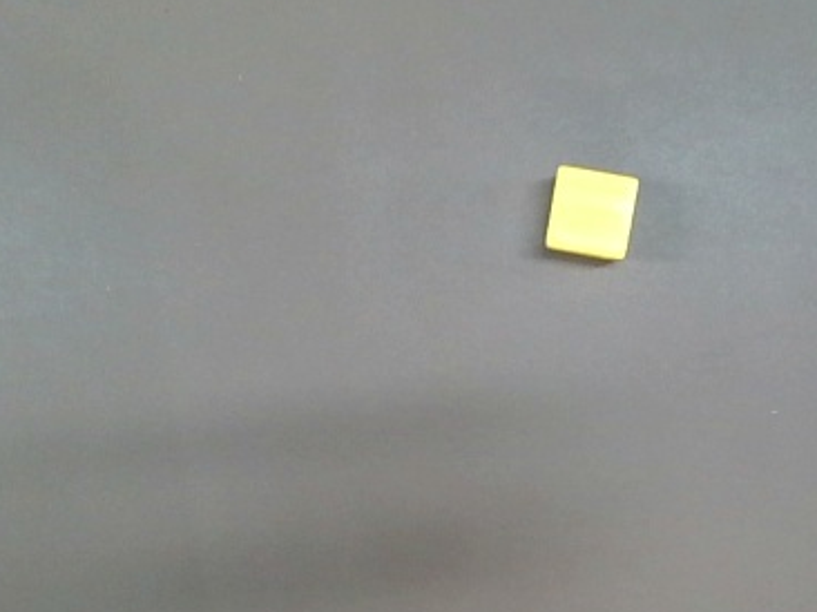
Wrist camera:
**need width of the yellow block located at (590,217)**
0.049 metres

